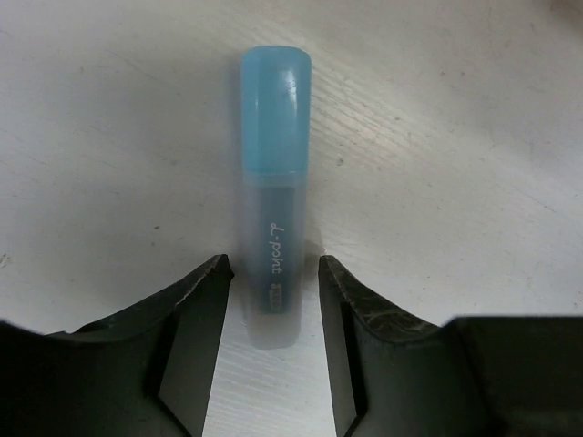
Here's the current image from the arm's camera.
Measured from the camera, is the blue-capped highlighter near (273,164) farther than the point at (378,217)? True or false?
false
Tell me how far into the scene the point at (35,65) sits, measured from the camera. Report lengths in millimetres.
118 millimetres
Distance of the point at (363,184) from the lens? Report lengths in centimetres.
14.6 centimetres
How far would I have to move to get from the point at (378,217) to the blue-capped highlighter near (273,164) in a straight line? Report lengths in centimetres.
5.4 centimetres
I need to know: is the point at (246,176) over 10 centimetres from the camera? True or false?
true
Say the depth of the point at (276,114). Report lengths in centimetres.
12.0 centimetres
